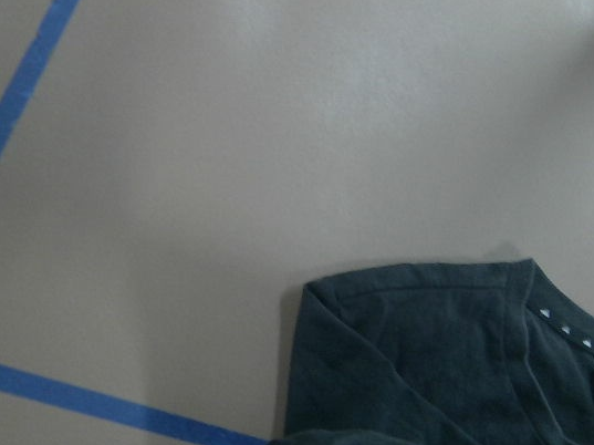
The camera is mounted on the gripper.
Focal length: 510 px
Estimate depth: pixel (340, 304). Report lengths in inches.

10.9 in

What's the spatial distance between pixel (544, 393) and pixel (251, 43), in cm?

27.8 cm

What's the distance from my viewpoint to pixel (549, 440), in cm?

32.1 cm

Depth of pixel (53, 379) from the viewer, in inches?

8.6 in

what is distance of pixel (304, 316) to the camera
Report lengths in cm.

26.6 cm

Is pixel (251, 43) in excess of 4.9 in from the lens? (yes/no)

Yes

